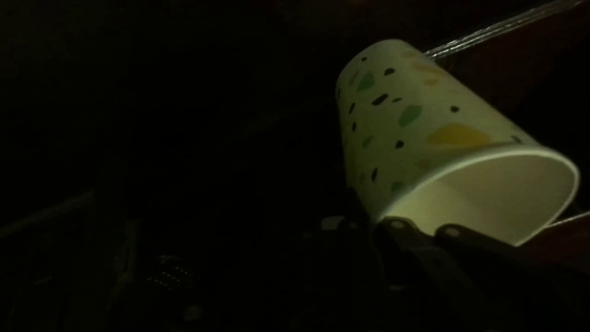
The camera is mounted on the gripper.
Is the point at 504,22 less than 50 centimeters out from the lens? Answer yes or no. Yes
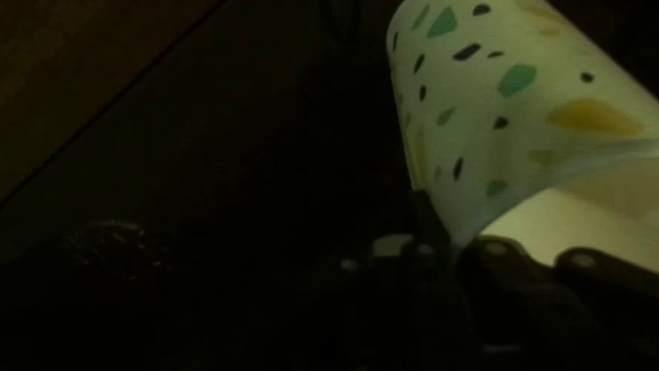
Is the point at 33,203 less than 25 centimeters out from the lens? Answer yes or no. No
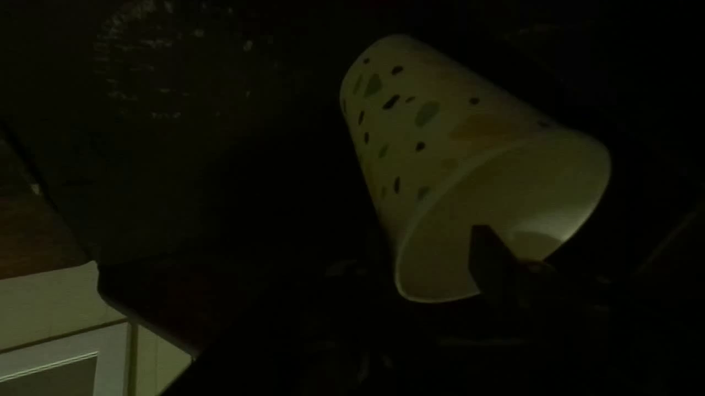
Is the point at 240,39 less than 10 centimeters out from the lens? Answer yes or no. No
